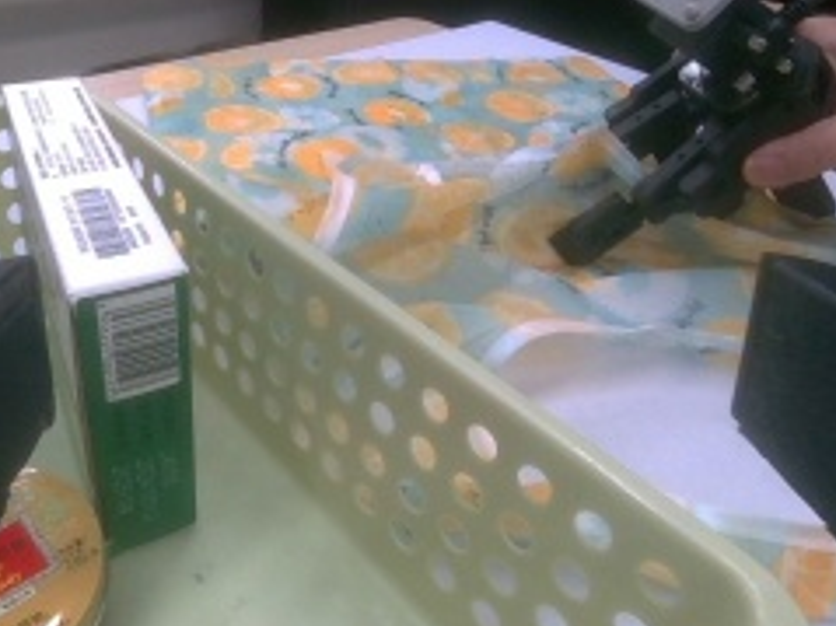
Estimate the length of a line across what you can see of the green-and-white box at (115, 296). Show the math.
Real size: about 15.7 cm
Endpoints: (76, 83), (160, 534)
Apparent size = sqrt((160 - 76)^2 + (534 - 83)^2) = 459 px
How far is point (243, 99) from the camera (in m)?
0.507
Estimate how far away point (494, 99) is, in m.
0.548
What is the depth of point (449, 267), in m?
0.363
